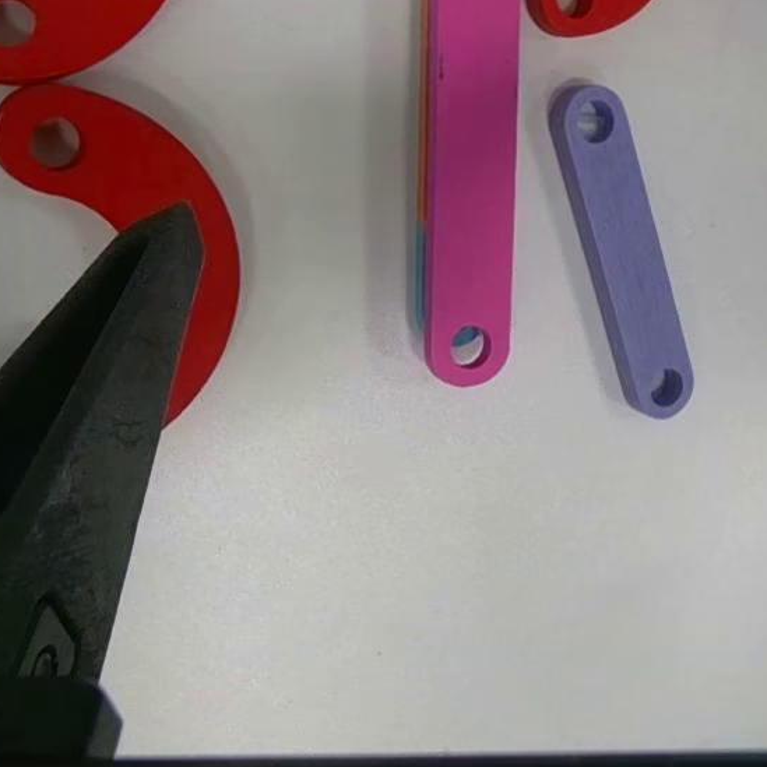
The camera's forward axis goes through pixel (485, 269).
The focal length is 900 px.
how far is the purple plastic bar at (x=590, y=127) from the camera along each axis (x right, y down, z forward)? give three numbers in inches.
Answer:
(1.0, -1.3, 8.6)
